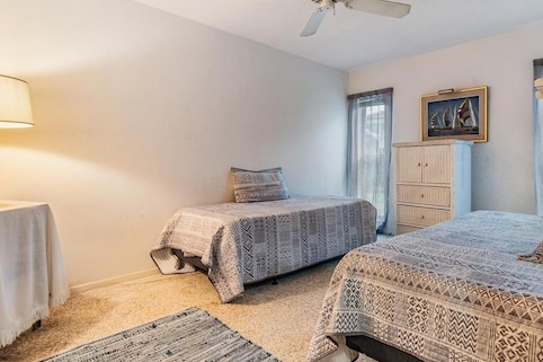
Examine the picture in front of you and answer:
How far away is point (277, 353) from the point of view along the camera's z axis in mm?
1730

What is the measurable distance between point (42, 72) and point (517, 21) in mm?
4220

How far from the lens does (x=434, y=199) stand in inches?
130

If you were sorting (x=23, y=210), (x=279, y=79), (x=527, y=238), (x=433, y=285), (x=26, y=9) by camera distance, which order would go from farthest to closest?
(x=279, y=79)
(x=26, y=9)
(x=23, y=210)
(x=527, y=238)
(x=433, y=285)

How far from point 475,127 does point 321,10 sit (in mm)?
2390

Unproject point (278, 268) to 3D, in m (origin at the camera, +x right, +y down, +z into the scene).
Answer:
(0.08, 0.73, 2.67)

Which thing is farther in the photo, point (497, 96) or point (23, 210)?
point (497, 96)

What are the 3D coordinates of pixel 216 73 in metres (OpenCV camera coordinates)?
(-0.56, -1.15, 3.43)

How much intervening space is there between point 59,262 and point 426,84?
161 inches

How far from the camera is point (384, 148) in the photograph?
167 inches

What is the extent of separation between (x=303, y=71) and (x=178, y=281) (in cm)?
296

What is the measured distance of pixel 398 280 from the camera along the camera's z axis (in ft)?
4.09

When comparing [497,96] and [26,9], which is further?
[497,96]

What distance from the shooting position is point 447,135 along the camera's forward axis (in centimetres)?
361

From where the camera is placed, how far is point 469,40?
10.9ft

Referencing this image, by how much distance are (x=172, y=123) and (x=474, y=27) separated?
3.22m

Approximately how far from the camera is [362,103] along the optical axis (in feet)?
15.0

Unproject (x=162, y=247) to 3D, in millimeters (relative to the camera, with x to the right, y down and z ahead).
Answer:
(-964, 598, 3023)

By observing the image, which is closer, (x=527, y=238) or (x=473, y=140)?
(x=527, y=238)

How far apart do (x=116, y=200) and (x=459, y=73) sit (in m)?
3.88

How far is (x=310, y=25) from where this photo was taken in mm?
2449

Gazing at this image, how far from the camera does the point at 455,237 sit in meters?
1.61

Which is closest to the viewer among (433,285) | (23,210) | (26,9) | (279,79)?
(433,285)
